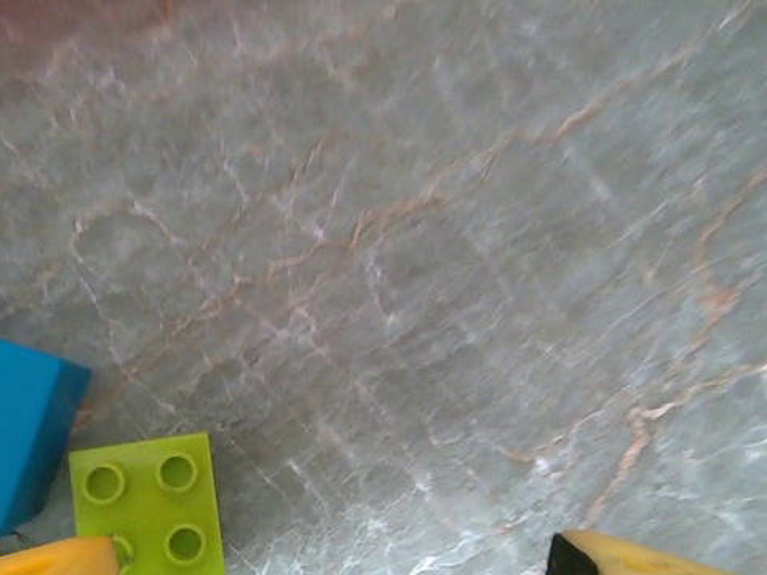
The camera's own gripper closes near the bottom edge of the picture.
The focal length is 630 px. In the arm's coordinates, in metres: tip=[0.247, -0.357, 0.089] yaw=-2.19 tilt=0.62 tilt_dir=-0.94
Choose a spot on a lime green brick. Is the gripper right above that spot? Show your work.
Lime green brick: pixel (158, 564)
Where the gripper would land: (269, 504)
Error right in the picture ≈ -0.027 m
Error up in the picture ≈ -0.009 m
Picture right, in the arm's axes = (cos(yaw), sin(yaw)) = (cos(-2.19), sin(-2.19)) = (-0.580, -0.814)
Picture up, in the arm's axes = (-sin(yaw), cos(yaw)) = (0.814, -0.580)
Move = error right · picture right + error up · picture up = -0.027 · (-0.580, -0.814) + (-0.009) · (0.814, -0.580) = (0.008, 0.027) m
New position = tip + move = (0.247, -0.357) + (0.008, 0.027) = (0.255, -0.330) m
Length of the move = √(0.008² + 0.027²) = 0.028 m
Lined up (within 0.02 m)? 0.028 ≥ 0.02, so no
